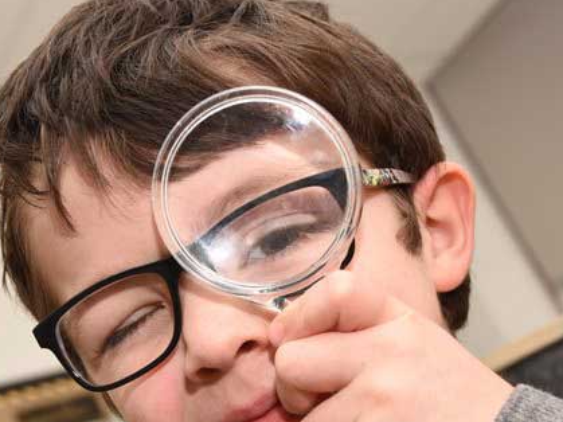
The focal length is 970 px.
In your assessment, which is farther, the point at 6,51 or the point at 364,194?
the point at 6,51

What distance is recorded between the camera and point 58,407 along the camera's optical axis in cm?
388

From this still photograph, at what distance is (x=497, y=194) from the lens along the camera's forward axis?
5508 mm

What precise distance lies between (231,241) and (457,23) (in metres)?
4.60

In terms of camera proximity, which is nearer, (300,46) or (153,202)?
(153,202)

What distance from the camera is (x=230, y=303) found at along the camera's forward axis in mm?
769

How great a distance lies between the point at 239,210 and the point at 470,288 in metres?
0.45

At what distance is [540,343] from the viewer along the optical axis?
4.52 ft

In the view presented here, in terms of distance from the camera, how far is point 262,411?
0.77m

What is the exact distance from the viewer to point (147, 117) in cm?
87

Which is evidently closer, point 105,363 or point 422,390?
point 422,390

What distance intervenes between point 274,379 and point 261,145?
0.19 m

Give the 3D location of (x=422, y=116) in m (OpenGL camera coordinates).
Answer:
(0.15, 0.10, -1.06)

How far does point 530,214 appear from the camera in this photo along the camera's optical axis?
5.28 metres

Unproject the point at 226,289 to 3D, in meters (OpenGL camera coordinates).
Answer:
(-0.04, -0.06, -0.75)

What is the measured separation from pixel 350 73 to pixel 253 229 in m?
0.28

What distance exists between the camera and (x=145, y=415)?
2.77ft

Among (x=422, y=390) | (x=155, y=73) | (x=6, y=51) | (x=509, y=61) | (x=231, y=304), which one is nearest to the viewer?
(x=422, y=390)

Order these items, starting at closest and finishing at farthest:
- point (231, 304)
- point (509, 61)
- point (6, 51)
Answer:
point (231, 304)
point (6, 51)
point (509, 61)

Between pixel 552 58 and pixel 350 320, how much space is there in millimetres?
4432

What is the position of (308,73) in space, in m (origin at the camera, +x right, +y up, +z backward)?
(0.03, 0.13, -0.94)

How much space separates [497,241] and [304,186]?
488 cm

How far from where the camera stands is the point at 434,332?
0.68 meters
